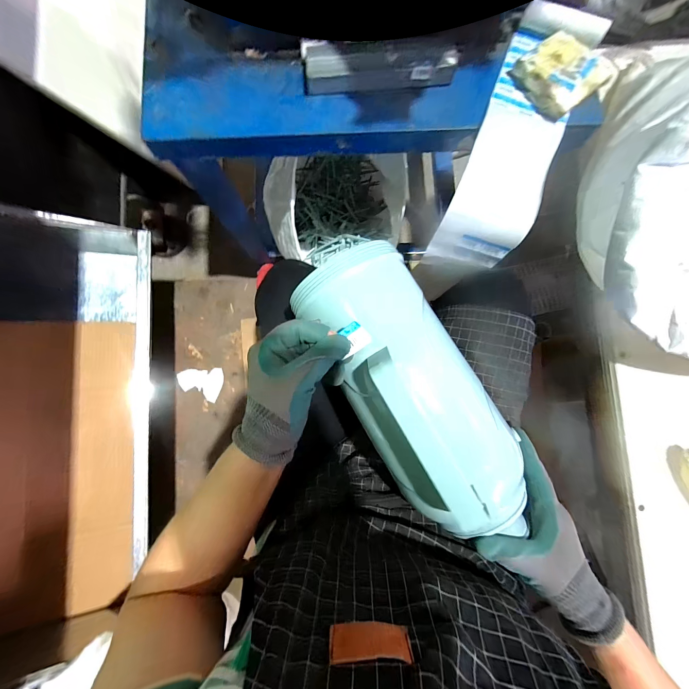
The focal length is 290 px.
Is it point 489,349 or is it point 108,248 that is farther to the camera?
point 108,248

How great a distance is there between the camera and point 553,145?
412mm

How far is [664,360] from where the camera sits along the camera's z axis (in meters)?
0.477

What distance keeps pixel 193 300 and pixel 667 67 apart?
43.22 inches

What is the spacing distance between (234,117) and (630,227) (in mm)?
525

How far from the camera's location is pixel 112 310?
79.3cm

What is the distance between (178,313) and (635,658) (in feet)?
3.593

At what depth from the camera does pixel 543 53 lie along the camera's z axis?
387mm

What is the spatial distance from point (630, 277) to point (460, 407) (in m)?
0.248

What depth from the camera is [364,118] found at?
16.22 inches

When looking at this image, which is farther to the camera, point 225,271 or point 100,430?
point 225,271

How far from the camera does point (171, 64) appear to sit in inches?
16.73

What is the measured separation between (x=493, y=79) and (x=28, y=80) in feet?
3.034

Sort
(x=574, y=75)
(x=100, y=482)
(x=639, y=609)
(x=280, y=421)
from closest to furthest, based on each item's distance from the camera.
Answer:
(x=280, y=421) → (x=574, y=75) → (x=639, y=609) → (x=100, y=482)

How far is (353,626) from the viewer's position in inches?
7.93

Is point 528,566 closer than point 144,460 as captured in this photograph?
Yes

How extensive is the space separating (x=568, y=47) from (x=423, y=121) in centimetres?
20.7

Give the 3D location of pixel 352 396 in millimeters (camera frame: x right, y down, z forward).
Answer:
(9, 57, 320)

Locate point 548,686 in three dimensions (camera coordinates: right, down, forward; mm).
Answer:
(135, 226, 192)

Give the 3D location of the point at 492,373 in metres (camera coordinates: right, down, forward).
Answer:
(0.206, 0.040, 0.404)

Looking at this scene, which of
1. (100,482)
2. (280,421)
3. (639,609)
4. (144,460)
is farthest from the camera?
(100,482)

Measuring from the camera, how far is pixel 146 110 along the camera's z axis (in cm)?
41.6

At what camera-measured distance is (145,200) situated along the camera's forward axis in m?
0.995
